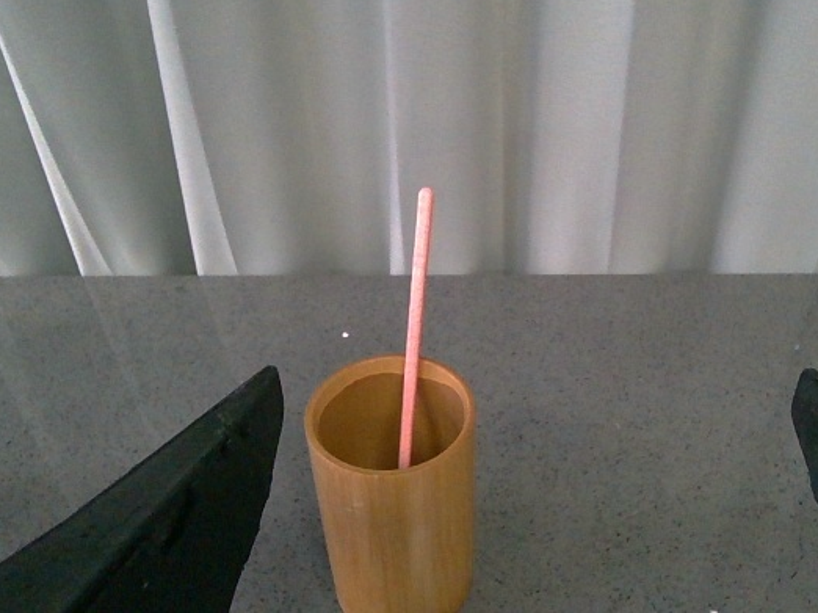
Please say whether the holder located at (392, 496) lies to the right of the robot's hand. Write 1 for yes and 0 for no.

0

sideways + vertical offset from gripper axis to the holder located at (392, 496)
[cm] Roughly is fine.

Move 4 centimeters left and 17 centimeters down.

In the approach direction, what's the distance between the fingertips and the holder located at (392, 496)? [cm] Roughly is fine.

11 centimeters ahead.

